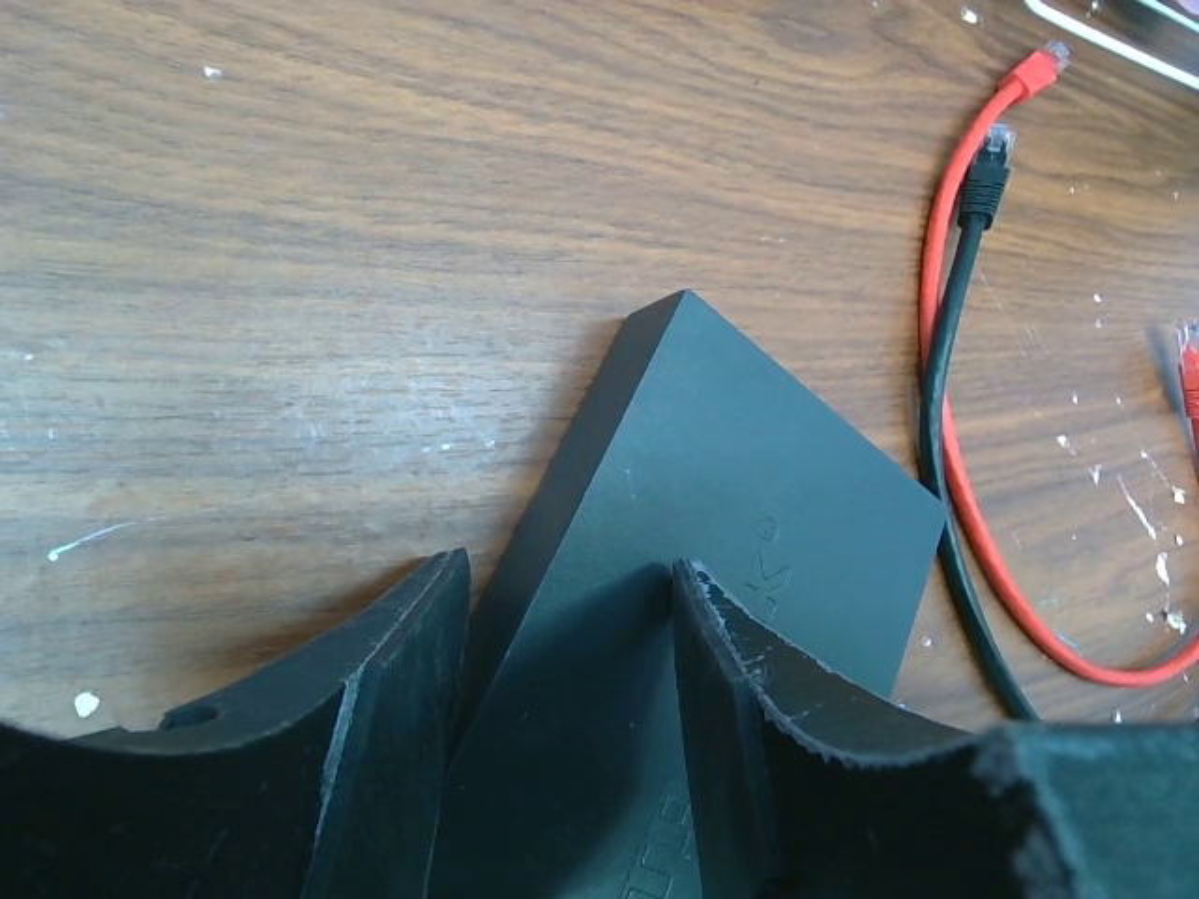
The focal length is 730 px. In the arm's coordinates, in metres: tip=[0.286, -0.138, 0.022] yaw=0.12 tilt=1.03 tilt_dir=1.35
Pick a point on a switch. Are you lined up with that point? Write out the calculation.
Switch: at (750, 504)
Where the gripper would land if lowered vertically: (571, 575)
Error right in the picture ~ 0.036 m
Error up in the picture ~ 0.015 m
Picture right, in the arm's axes = (cos(yaw), sin(yaw)) = (cos(0.12), sin(0.12)) = (0.993, 0.120)
Picture up, in the arm's axes = (-sin(yaw), cos(yaw)) = (-0.120, 0.993)
Move = error right * picture right + error up * picture up = 0.036 * (0.993, 0.120) + 0.015 * (-0.120, 0.993) = (0.034, 0.019) m
Goal = tip + move = (0.286, -0.138) + (0.034, 0.019) = (0.320, -0.119) m
Distance to move = sqrt(0.034**2 + 0.019**2) = 0.039 m
Lined up (within 0.02 m)? 0.039 >= 0.02, so no
